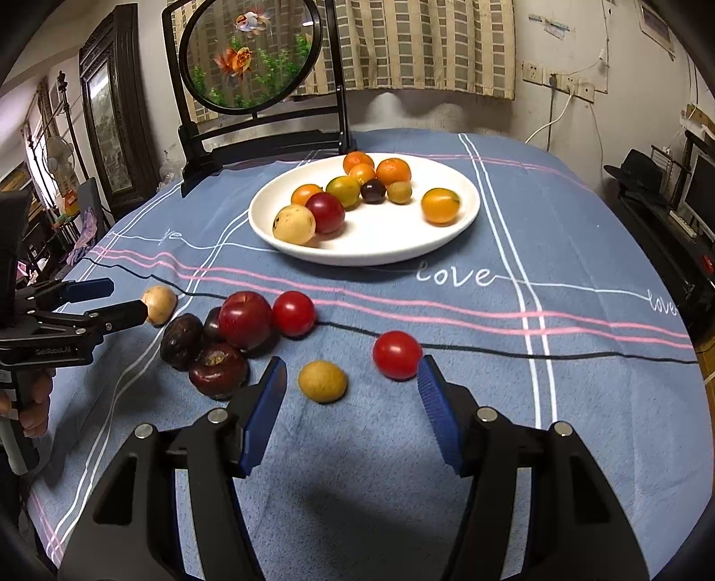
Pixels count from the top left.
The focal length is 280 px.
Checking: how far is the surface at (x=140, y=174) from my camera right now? 1092 millimetres.
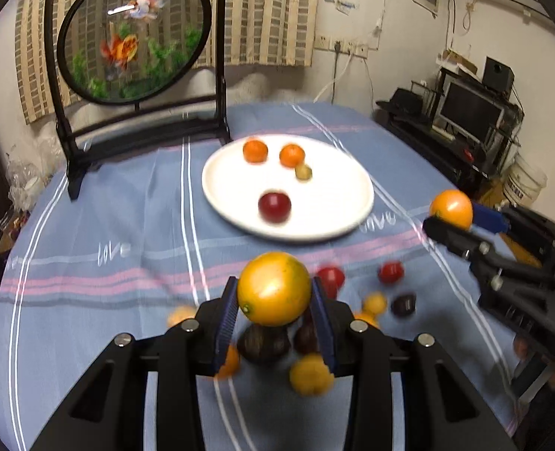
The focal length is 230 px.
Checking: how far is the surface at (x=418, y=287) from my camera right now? 240 millimetres.
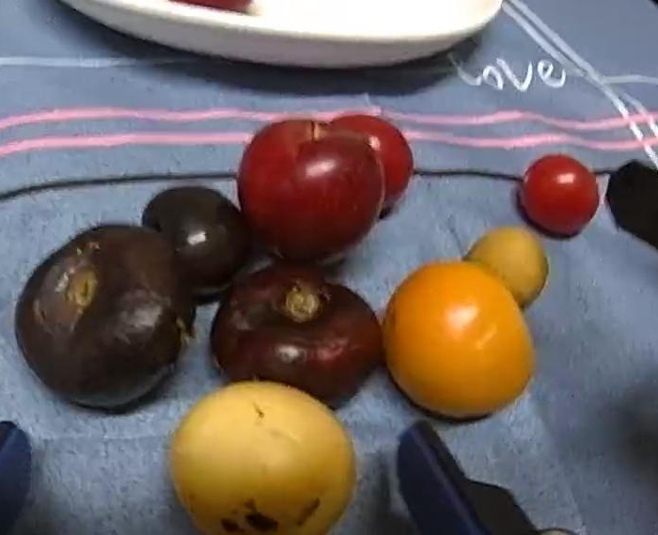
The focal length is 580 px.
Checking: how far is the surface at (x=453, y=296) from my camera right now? 135 millimetres.
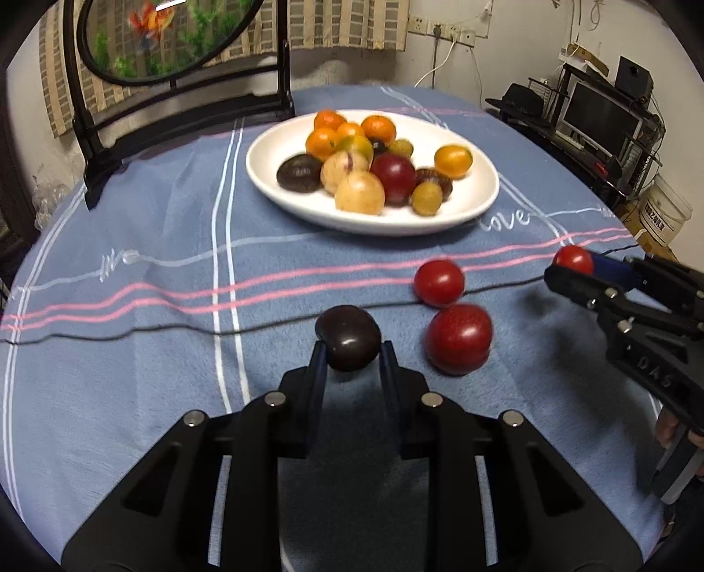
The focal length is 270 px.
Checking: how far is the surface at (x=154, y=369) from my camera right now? 128 millimetres.
